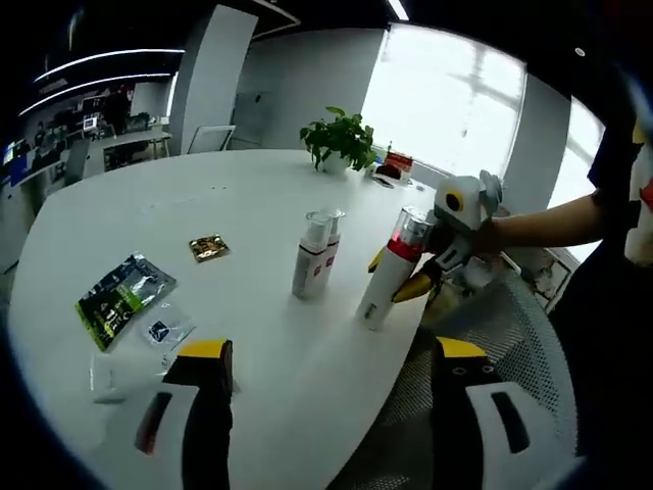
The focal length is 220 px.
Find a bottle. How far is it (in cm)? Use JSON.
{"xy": [309, 265], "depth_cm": 26.5}
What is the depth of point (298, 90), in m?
2.481
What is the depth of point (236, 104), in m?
3.020
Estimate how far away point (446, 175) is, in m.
2.039
